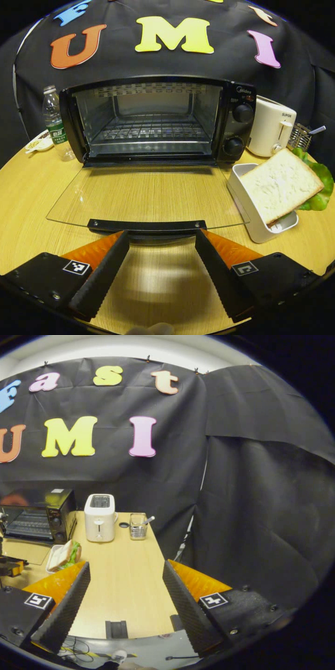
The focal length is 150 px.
The difference in camera distance, point (69, 538) minus point (139, 606), is 17.8 cm.
The difference in camera distance, the oven at (40, 516) minus point (153, 603), is 18.1 cm.
The difference in camera distance, point (178, 533) minus point (83, 507), is 37.3 cm.
The distance between the lens and point (174, 424) is 89.3 cm.
In this image, the depth of point (66, 416) is roughly 63.3 cm.
